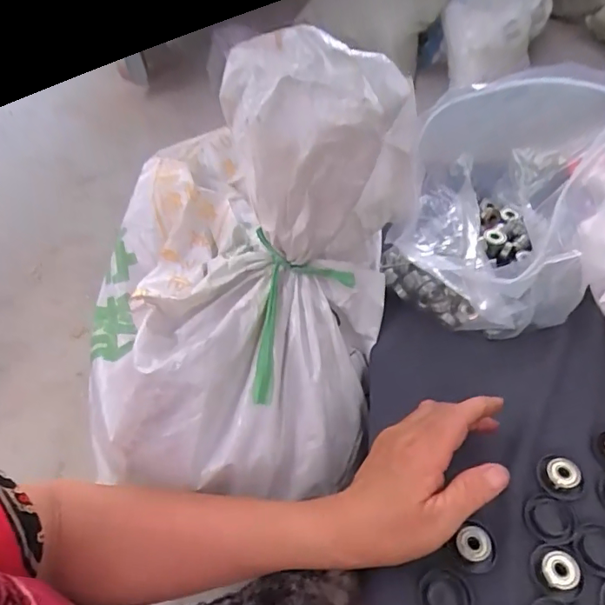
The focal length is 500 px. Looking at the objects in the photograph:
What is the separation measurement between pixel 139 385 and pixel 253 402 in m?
0.09

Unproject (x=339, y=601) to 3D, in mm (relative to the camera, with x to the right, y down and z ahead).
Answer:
(27, 217, 361)

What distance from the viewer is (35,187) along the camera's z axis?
1.33m

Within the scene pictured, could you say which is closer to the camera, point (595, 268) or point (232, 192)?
point (595, 268)

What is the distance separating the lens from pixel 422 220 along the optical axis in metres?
0.42

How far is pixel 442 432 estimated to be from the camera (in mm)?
327

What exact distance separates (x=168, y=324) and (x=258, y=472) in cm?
14.0

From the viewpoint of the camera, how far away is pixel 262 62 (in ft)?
1.23

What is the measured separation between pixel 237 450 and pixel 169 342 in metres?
0.10

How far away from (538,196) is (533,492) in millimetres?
254

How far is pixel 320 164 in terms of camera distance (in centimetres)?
34.1

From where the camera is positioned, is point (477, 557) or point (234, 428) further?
point (234, 428)

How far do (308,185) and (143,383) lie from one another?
0.623ft

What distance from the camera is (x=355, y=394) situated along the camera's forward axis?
438 mm

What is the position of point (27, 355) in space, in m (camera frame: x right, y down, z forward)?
(-0.600, 0.115, 1.082)

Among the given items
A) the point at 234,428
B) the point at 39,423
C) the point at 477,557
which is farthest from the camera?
the point at 39,423

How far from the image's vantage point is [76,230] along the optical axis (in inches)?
50.18

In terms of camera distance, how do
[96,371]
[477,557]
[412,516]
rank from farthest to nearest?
[96,371], [477,557], [412,516]

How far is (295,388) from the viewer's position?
15.96 inches

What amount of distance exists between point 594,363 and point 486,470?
0.17 m

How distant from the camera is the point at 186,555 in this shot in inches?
12.89

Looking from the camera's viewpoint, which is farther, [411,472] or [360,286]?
[360,286]

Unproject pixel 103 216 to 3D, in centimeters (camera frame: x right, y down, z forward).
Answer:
(-50.2, -21.6, 125.4)
